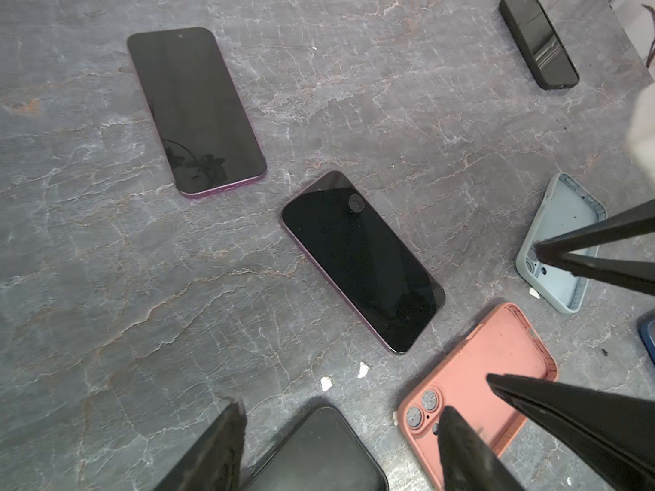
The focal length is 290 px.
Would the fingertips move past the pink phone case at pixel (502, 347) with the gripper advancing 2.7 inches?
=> no
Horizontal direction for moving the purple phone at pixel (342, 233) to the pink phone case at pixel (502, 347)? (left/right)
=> right
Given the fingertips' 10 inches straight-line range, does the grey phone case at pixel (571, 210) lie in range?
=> no
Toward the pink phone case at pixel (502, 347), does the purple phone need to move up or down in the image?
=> down
